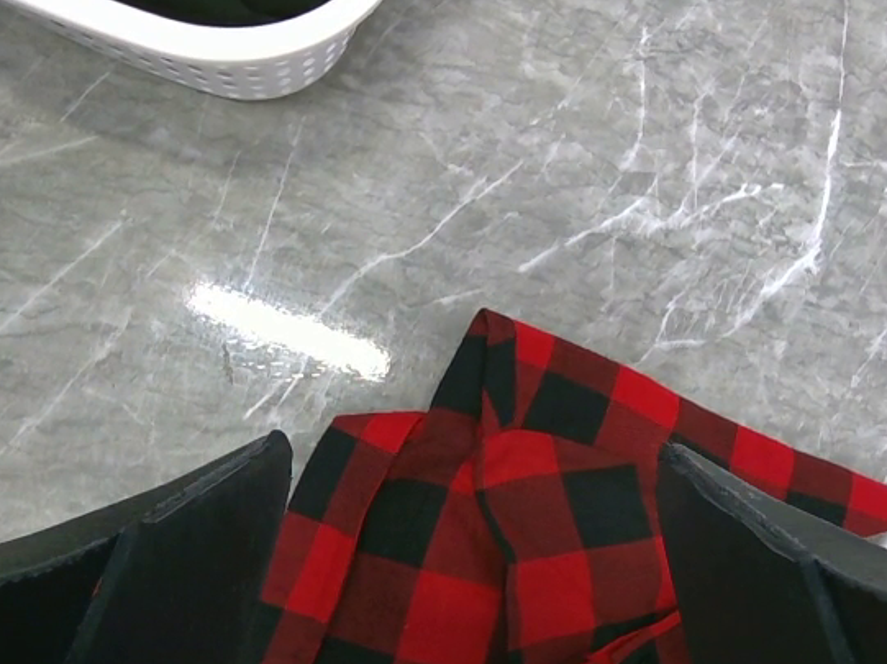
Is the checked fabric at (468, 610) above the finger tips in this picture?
No.

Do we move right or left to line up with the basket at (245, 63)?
Left, I think.

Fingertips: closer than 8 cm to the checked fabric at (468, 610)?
no

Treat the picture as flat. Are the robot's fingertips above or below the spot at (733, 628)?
In the picture, the robot's fingertips are above the spot at (733, 628).

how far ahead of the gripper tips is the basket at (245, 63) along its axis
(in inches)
The basket at (245, 63): 5.5 in.

